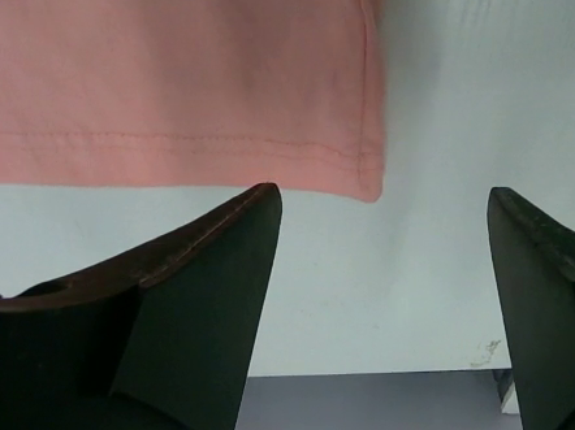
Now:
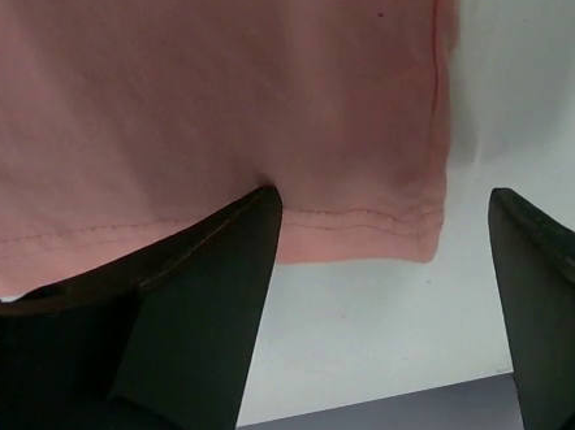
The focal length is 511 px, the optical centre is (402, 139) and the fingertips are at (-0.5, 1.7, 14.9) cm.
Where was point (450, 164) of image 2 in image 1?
[387, 109]
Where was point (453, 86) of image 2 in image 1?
[384, 38]
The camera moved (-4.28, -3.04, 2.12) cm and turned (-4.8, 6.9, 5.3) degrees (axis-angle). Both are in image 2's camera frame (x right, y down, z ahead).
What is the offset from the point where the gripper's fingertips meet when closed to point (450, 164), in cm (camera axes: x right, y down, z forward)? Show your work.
Same point in image 1: (387, 109)
Lens distortion: small
With the camera's turn undone = (387, 109) rotated by (4.8, -6.9, -5.3) degrees = (320, 70)
Parallax in x = 320 − 450 = -130 px
Pixels from centre = 320 − 402 = -82 px
Depth = (focal length × move right − pixels from centre × move ahead) ÷ parallax = (511 × (-4.28) − (-82) × 2.12) ÷ (-130) = (-2187.08 − (-173.84)) ÷ (-130) = -2013.24 ÷ (-130) = 15.5 cm
Right of the camera = (x − centre x) × depth ÷ focal length = (450 − 402) × 15.5 ÷ 511 = 1.5 cm
Down from the camera = (y − centre y) × depth ÷ focal length = (164 − 139) × 15.5 ÷ 511 = 0.8 cm
Offset = (right, down, depth) − fingertips = (1.5, 0.8, 15.5) − (-0.5, 1.7, 14.9) = (2.0, -0.9, 0.6) cm
Between the fingers? maybe
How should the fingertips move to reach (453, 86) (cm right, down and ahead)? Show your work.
Same point in image 1: (384, 38)
Lens distortion: small
With the camera's turn undone = (384, 38) rotated by (4.8, -6.9, -5.3) degrees = (309, -4)
Parallax in x = 309 − 453 = -144 px
Pixels from centre = 309 − 402 = -93 px
Depth = (focal length × move right − pixels from centre × move ahead) ÷ parallax = (511 × (-4.28) − (-93) × 2.12) ÷ (-144) = (-2187.08 − (-197.16)) ÷ (-144) = -1989.92 ÷ (-144) = 13.8 cm
Right of the camera = (x − centre x) × depth ÷ focal length = (453 − 402) × 13.8 ÷ 511 = 1.4 cm
Down from the camera = (y − centre y) × depth ÷ focal length = (86 − 139) × 13.8 ÷ 511 = -1.4 cm
Offset = (right, down, depth) − fingertips = (1.4, -1.4, 13.8) − (-0.5, 1.7, 14.9) = (1.9, -3.1, -1.1) cm
Between the fingers? no
